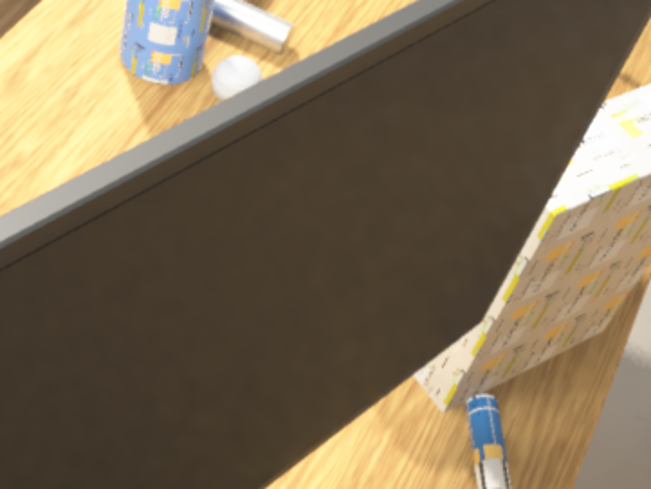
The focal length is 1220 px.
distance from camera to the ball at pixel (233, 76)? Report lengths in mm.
I'd say 929 millimeters.
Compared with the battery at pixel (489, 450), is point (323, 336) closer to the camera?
yes
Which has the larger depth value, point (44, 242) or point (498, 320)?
Point (498, 320), I'd say.
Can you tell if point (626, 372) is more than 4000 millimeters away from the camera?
no
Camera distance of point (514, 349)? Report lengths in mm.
Close to 803 millimeters.
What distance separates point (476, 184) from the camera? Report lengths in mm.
I'd say 520 millimeters.
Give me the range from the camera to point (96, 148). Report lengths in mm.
Depth: 899 millimeters.
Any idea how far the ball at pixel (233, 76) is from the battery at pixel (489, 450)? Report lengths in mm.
My estimate is 344 millimeters.
